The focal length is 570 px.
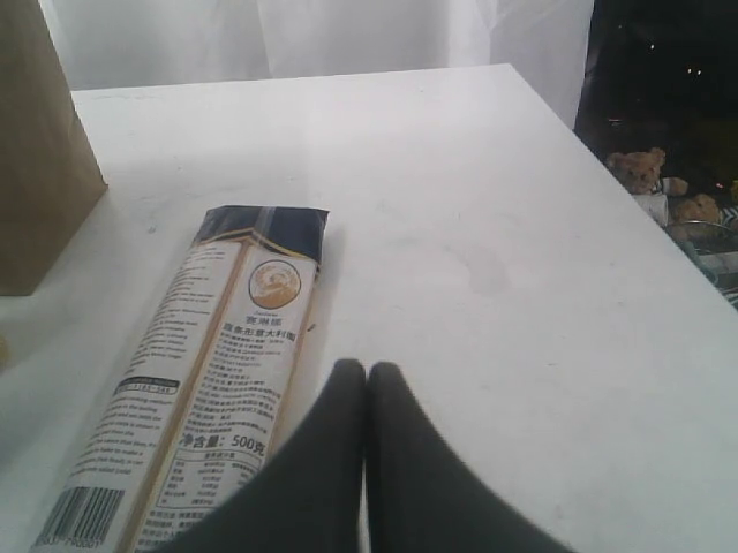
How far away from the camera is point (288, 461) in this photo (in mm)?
78

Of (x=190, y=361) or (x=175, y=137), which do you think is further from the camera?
(x=175, y=137)

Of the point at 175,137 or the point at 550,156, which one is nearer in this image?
the point at 550,156

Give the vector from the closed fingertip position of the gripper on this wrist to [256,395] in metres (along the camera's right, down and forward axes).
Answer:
(-0.054, 0.037, 0.156)

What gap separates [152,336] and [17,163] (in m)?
0.13

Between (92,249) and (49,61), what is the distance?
12.9 cm

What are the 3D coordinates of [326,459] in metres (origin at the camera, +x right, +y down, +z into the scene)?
(-0.006, 0.029, 0.079)

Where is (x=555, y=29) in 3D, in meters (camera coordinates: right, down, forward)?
(0.243, -0.292, 0.748)

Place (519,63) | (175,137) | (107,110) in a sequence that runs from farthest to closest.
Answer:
(519,63)
(107,110)
(175,137)

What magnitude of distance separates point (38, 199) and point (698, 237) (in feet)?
4.65

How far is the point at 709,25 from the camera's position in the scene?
2100 mm

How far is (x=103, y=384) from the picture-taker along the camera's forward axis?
31.4 centimetres

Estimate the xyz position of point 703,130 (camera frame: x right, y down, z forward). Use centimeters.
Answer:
(97.9, -35.7, 167.6)

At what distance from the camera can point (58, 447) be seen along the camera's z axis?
0.927 ft

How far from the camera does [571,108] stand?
81.9cm

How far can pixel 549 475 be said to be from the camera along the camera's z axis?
262 mm

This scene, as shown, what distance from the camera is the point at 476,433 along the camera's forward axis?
11.05 inches

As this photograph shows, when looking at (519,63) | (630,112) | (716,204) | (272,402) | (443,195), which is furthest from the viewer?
(630,112)

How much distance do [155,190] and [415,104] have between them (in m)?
0.28

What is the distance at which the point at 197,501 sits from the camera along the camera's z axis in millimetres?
231

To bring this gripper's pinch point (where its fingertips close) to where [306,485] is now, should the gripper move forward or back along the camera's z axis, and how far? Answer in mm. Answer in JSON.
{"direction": "back", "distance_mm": 48}

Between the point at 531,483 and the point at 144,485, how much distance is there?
167 millimetres

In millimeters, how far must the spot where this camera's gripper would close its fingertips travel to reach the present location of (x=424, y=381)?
193

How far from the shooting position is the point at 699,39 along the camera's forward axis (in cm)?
208.4

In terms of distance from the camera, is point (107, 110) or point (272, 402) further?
point (107, 110)

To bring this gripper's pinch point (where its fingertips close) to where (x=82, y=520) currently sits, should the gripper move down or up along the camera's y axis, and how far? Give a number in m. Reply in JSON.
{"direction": "down", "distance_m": 0.072}

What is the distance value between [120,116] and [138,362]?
15.88 inches
